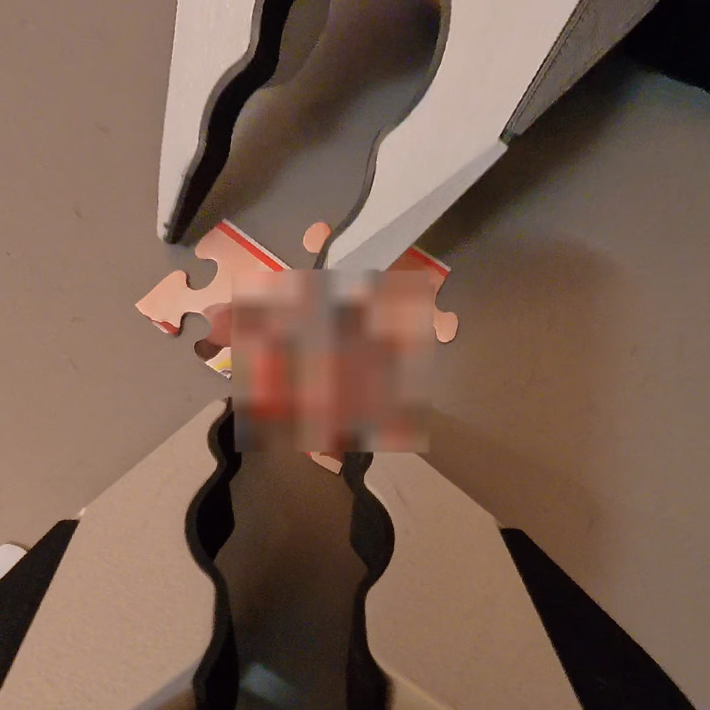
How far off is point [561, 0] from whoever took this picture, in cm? roughly 12.6cm
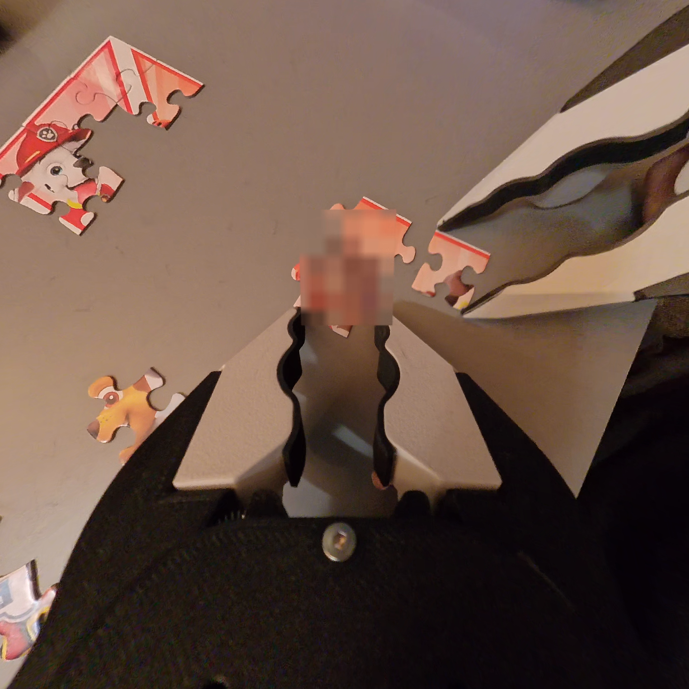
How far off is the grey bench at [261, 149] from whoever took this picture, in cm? roughly 17.0cm
